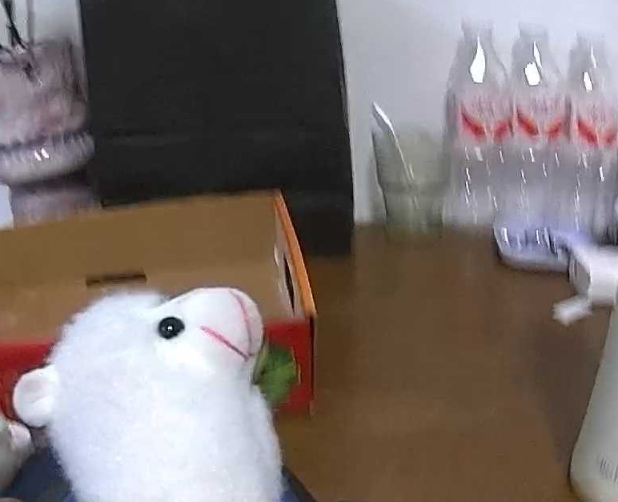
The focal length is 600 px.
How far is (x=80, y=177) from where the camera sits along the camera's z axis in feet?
1.985

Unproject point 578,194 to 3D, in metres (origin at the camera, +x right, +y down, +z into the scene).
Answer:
(0.291, -0.067, 0.590)

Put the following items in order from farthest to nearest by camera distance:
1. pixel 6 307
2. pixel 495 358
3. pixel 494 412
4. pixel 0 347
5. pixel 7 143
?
pixel 7 143
pixel 6 307
pixel 495 358
pixel 494 412
pixel 0 347

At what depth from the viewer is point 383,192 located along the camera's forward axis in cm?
60.3

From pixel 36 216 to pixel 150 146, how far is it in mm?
157

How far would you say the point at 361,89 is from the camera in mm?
616

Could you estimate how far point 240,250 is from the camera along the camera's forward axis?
529 mm

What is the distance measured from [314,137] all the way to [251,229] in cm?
10.0

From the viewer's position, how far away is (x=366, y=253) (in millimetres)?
574

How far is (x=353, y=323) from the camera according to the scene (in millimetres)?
449

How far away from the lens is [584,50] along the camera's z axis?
546 millimetres

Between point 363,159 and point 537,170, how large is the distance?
0.620 ft

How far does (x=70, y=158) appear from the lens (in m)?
0.572

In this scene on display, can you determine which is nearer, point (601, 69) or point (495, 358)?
point (495, 358)

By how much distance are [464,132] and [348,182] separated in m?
0.137

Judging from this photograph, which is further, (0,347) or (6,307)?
(6,307)

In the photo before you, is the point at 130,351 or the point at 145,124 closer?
the point at 130,351

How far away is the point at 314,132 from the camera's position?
52.4cm

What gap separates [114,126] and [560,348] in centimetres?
43.9

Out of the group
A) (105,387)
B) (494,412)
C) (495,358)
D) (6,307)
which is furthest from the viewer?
(6,307)

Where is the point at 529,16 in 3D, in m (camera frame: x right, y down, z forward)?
(0.239, -0.246, 0.560)

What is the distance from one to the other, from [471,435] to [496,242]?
0.277m

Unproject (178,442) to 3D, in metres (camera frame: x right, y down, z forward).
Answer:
(-0.025, 0.038, 0.111)
